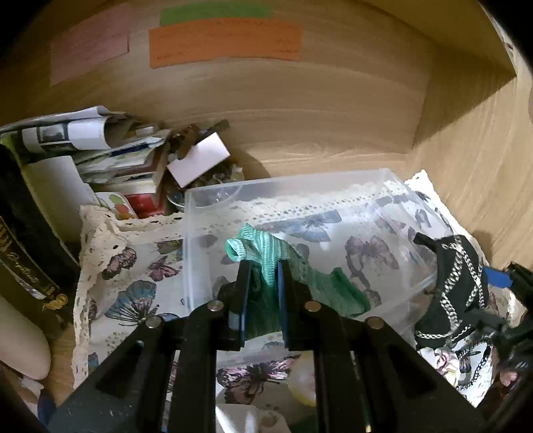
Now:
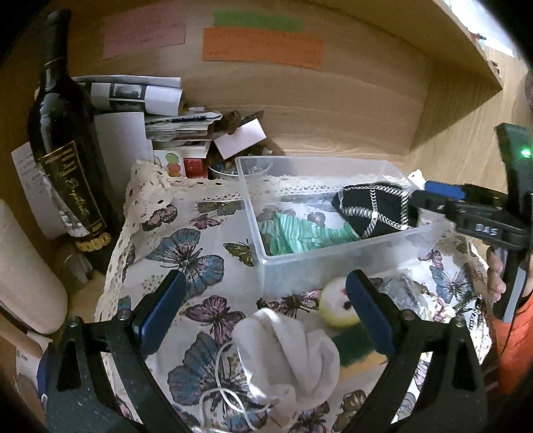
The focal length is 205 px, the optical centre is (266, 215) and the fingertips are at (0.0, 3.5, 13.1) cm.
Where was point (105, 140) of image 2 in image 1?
[47, 187]
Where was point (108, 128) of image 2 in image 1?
[45, 175]
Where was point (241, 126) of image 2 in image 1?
[195, 146]
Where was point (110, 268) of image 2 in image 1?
[75, 324]
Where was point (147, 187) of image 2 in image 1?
[97, 234]
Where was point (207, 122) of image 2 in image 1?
[146, 150]
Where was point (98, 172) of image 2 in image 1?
[39, 230]
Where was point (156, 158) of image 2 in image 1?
[101, 200]
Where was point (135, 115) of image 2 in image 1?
[64, 159]
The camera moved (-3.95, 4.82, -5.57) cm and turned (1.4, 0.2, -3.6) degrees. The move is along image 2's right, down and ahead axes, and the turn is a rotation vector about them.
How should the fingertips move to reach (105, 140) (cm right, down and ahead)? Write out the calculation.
In image 1: (47, 187)
Lens distortion: too large to triangulate
Estimated depth ≈ 17.4 cm
Right of the camera ≈ -19.0 cm
Down from the camera ≈ -8.9 cm
From the fingertips = (right, down, depth) - fingertips = (-19.0, -8.9, 17.4) - (0.0, 3.5, 13.1) = (-19.0, -12.4, 4.3) cm
Would closing now pinch that exact spot? no
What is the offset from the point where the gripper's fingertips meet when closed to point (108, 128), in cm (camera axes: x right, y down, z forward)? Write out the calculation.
In image 1: (45, 175)
Lens distortion: too large to triangulate
Estimated depth ≈ 16.7 cm
Right of the camera ≈ -18.2 cm
Down from the camera ≈ -10.0 cm
From the fingertips = (right, down, depth) - fingertips = (-18.2, -10.0, 16.7) - (0.0, 3.5, 13.1) = (-18.2, -13.5, 3.6) cm
Would closing now pinch that exact spot? no
